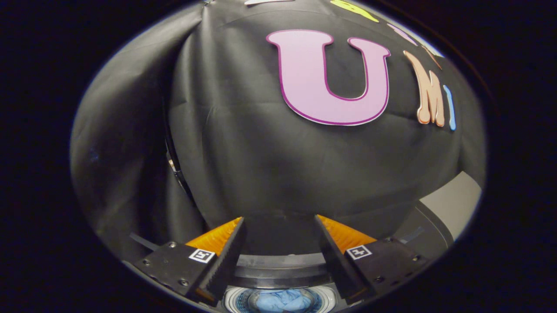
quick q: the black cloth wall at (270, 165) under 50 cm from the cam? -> yes
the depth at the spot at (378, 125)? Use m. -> Maybe 0.254 m.
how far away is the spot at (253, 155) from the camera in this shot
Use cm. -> The depth is 29.9 cm.
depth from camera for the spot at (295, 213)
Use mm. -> I'd estimate 360 mm.
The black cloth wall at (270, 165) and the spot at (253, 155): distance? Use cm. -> My estimate is 4.4 cm.
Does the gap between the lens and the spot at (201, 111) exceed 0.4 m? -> no
